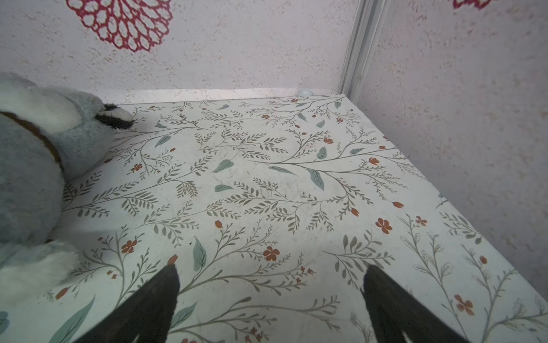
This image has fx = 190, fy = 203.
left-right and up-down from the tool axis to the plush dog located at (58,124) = Left 8.9 inches; up 1.4 inches
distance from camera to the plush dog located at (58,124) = 7.9 inches
